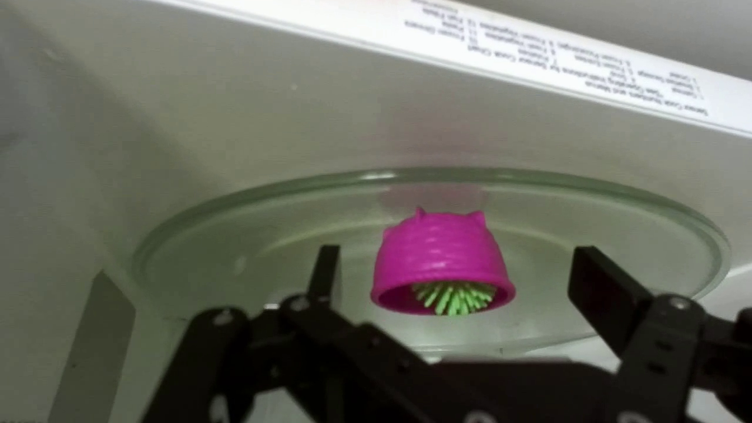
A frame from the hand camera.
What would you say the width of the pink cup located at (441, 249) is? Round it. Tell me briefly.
The pink cup located at (441, 249) measures 5 centimetres across.
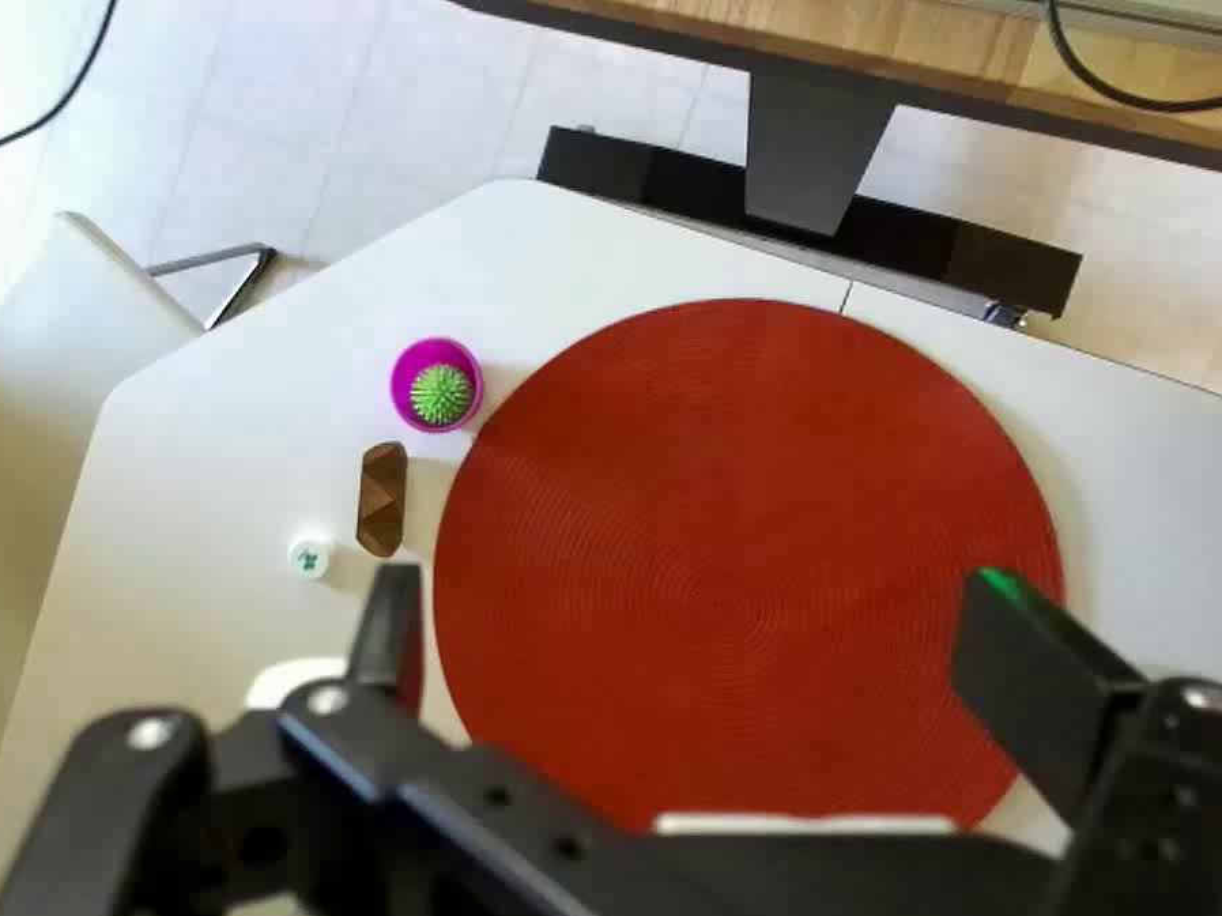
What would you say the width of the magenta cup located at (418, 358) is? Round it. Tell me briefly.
The magenta cup located at (418, 358) measures 6 centimetres across.
